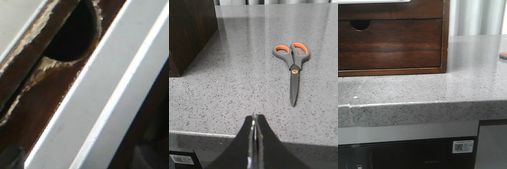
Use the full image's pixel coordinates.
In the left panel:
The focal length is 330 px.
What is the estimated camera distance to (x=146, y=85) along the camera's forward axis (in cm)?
16.7

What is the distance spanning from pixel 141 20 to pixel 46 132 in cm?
7.9

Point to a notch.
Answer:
(73, 34)

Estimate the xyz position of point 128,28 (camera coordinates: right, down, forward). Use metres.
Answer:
(0.024, -0.030, 0.179)

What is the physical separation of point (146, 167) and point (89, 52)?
98 millimetres

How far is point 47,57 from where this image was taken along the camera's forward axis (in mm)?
172

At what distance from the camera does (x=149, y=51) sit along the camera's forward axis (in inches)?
6.56

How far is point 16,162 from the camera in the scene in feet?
0.327

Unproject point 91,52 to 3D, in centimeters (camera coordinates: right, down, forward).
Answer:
(0.4, -1.8, 18.6)

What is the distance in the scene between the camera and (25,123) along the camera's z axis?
166 millimetres

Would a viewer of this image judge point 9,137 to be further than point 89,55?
No

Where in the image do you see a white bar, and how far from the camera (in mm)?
(118,81), 176 mm

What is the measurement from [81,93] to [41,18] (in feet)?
0.144

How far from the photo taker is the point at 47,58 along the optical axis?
17.2 centimetres

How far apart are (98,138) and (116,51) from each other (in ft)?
0.163

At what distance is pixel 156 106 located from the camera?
201mm

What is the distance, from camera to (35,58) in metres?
0.168
